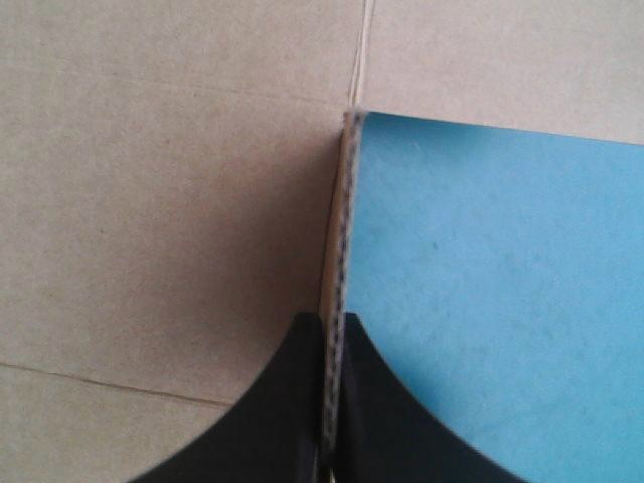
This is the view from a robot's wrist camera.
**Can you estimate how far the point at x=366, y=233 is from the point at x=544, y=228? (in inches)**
The distance from the point at x=544, y=228 to the point at x=366, y=233 is 3.3 inches.

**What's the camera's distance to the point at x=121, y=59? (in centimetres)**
In this image, the depth of the point at x=121, y=59 is roughly 20.1 centimetres.

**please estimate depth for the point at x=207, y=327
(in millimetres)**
The distance from the camera to the point at x=207, y=327 is 216 millimetres.

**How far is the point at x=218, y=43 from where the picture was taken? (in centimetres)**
The estimated depth of the point at x=218, y=43 from the camera is 20.4 centimetres.

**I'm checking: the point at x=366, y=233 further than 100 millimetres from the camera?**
Yep

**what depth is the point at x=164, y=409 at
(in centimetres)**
The distance from the camera to the point at x=164, y=409 is 21.7 centimetres.

